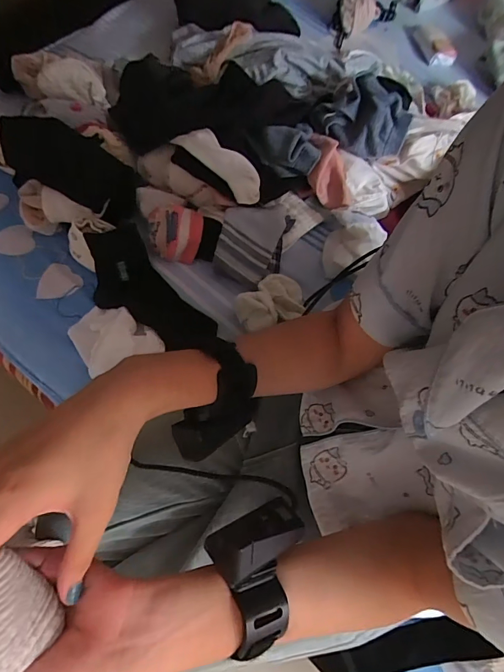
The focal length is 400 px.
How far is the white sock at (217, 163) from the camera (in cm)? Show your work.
Endpoints: (183, 134), (257, 202)
True span ≈ 13.7 cm
Apparent span = √((257 − 183)² + (202 − 134)²) = 100 px
Distance = focal length × true span / apparent span = 400 × 13.7 / 100 = 54.8 cm
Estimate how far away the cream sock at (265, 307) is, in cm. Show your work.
Endpoints: (235, 312), (301, 290)
True span ≈ 9.7 cm
Apparent span = √((301 − 235)² + (312 − 290)²) = 70 px
Distance = focal length × true span / apparent span = 400 × 9.7 / 70 = 55.4 cm
